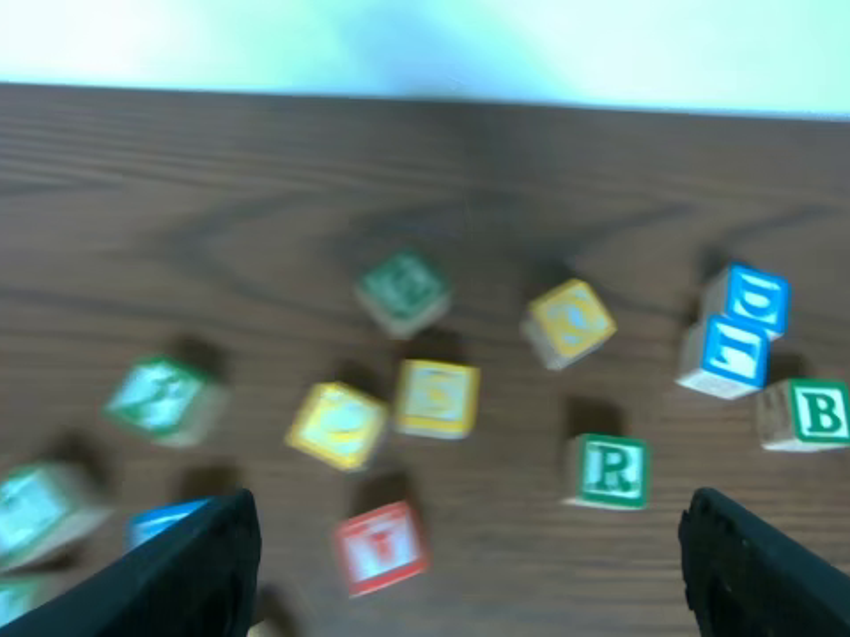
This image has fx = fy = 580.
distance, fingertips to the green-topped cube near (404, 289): 19 cm.
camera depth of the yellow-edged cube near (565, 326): 27 cm.
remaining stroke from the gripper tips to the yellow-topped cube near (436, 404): 14 cm.
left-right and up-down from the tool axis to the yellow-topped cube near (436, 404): Left 1 cm; down 8 cm.
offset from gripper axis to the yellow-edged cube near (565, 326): Right 5 cm; down 5 cm.
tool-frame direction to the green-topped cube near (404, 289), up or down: Down.
